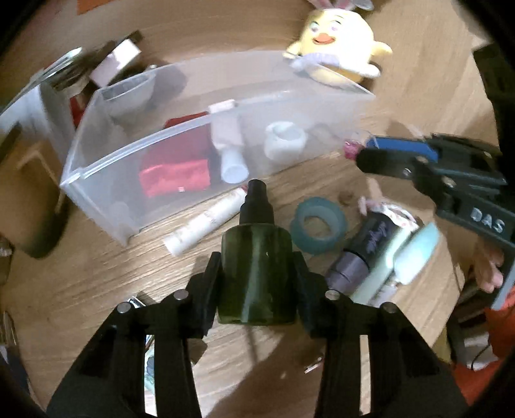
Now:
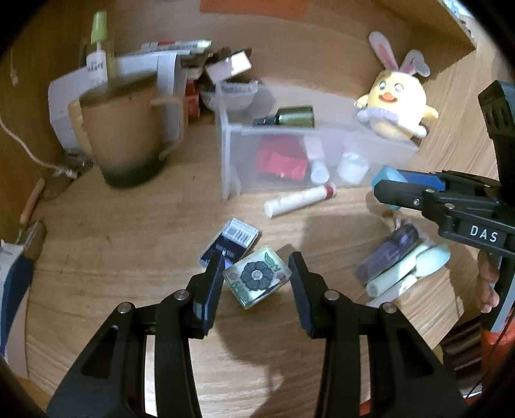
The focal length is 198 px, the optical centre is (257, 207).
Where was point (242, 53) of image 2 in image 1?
[126, 41]
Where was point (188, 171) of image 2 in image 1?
hidden
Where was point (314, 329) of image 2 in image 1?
on the gripper
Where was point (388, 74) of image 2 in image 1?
[320, 12]
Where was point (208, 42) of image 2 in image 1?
[78, 50]
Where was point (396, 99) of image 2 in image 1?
[334, 38]
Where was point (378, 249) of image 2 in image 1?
[334, 273]
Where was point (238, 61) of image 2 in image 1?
[123, 52]
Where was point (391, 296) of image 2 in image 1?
hidden
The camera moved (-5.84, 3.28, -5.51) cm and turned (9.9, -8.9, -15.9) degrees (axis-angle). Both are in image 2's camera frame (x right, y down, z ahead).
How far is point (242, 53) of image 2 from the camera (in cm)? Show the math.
Match in image 1: (126, 41)
Lens distortion: too large to triangulate
Depth by eye ≈ 25.7 cm
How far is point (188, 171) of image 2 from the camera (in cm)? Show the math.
Match in image 1: hidden, so can't triangulate
Depth by eye ≈ 21.9 cm
